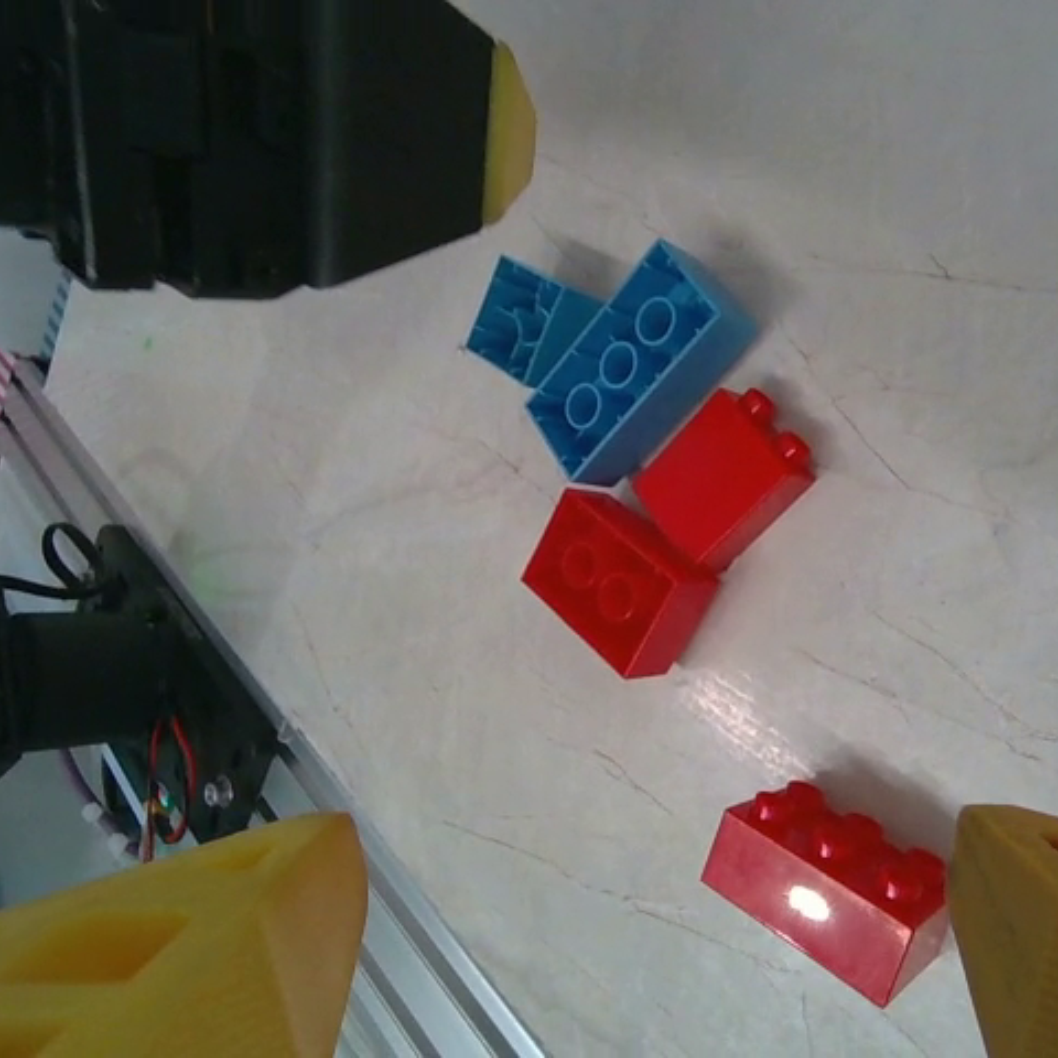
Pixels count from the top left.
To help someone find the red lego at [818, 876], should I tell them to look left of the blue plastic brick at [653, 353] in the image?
no
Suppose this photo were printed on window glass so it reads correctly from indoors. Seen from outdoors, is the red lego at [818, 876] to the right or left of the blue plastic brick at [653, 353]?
left
